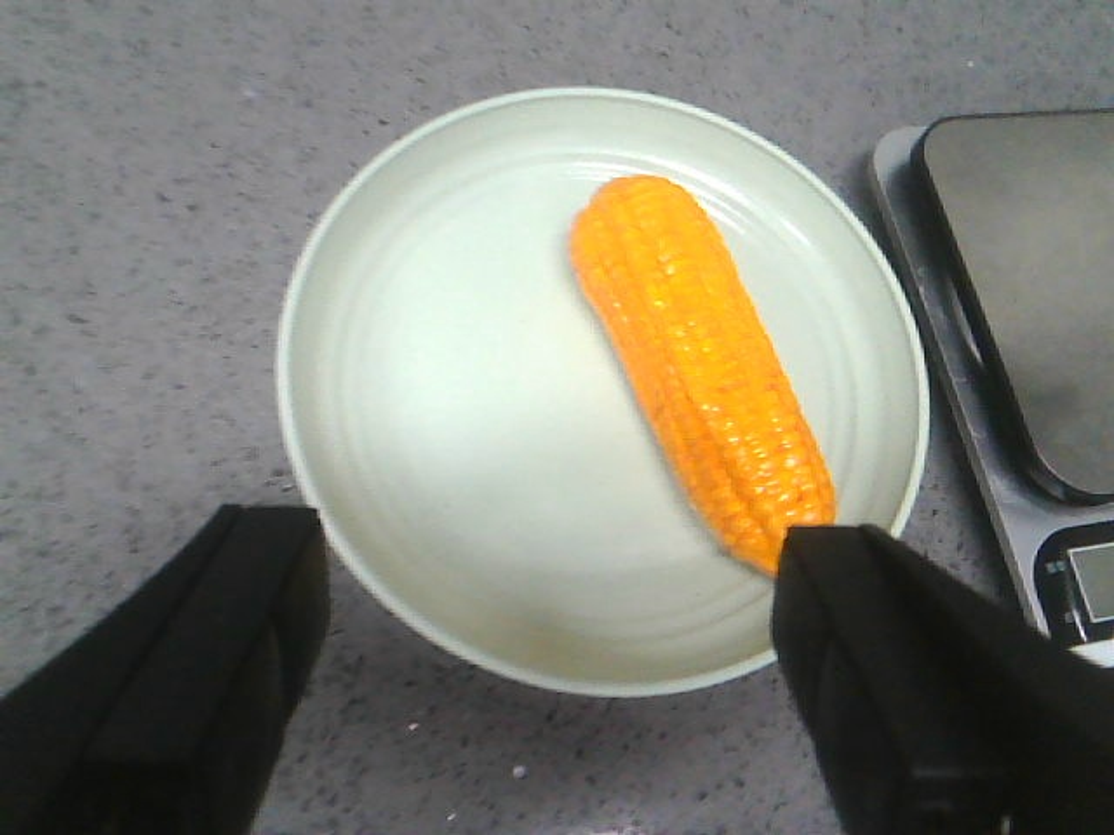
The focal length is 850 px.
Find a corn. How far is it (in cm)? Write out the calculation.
Pixel: (700, 367)
Edge pixels: (640, 405), (770, 339)
Size in pixels = sqrt((770 - 640)**2 + (405 - 339)**2) = 146 px
Real size ~ 4.4 cm
Depth = focal length * real size / size in pixels = 850 * 4.4 / 146 = 25.6 cm
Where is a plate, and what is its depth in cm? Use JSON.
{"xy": [434, 435], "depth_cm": 26.4}
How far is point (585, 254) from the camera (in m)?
0.274
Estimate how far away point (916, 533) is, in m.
0.276
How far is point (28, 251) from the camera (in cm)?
27.6
